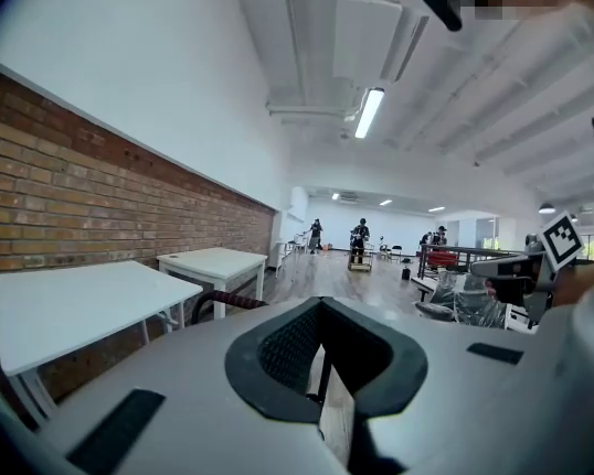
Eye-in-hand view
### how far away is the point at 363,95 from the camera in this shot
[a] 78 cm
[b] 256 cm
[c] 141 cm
c

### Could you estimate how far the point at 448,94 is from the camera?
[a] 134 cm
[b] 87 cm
a

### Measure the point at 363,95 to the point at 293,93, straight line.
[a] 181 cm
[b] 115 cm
b

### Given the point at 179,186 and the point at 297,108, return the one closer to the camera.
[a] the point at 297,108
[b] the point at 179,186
b

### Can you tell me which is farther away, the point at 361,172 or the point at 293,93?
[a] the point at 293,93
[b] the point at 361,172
b

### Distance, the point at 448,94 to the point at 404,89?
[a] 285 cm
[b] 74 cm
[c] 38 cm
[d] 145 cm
b

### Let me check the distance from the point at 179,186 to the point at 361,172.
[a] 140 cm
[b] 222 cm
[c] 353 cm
c

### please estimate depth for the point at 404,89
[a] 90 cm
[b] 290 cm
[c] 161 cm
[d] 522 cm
c

